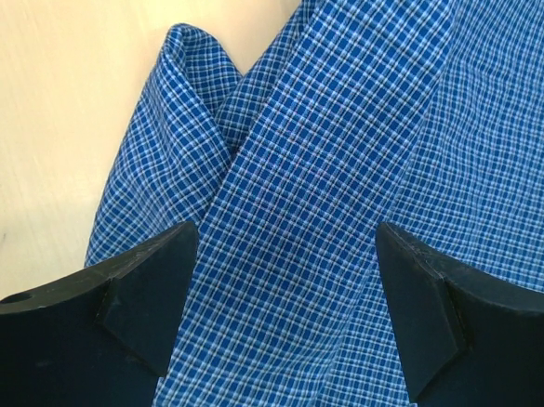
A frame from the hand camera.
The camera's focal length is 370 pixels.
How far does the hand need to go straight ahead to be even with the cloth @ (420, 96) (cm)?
7.3 centimetres

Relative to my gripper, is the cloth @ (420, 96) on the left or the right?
Right

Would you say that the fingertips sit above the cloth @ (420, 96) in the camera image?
No

